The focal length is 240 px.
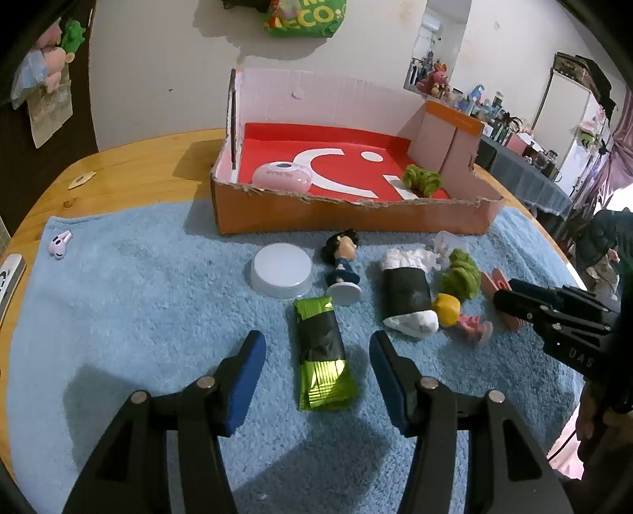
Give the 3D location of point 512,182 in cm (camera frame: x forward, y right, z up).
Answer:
(75.9, 86.9, 41.2)

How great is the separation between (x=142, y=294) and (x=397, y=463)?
0.578ft

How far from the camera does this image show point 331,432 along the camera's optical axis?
98 millimetres

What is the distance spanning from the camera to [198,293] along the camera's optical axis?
135 millimetres

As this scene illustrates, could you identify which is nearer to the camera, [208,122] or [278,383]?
[278,383]

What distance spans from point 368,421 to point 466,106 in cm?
150.7

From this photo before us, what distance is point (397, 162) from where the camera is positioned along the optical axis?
12.27 inches

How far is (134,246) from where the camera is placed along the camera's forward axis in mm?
148

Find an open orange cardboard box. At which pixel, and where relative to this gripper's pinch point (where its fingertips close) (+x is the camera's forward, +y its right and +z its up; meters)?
[348, 214], offset (0.032, 0.022, 0.076)

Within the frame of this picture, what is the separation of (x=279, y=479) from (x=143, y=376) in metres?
0.086

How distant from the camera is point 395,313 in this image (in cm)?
13.4

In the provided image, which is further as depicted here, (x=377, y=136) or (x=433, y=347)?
(x=377, y=136)

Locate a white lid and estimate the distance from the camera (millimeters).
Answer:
(282, 270), 144 millimeters

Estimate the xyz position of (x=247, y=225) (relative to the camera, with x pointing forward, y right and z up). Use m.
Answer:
(0.165, -0.049, 0.035)

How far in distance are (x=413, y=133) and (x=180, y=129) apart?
1207 mm

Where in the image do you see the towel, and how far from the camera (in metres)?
(119,301), 0.119 metres

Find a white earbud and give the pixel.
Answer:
[59,244]

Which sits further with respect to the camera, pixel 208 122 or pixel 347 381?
pixel 208 122

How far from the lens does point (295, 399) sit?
0.107 metres

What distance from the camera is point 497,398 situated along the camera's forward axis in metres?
0.060

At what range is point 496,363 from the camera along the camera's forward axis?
0.130m

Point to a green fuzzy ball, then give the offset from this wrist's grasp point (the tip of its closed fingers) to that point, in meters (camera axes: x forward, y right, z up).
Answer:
(421, 179), offset (0.107, 0.117, 0.141)

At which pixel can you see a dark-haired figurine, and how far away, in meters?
(343, 265), 0.148 meters
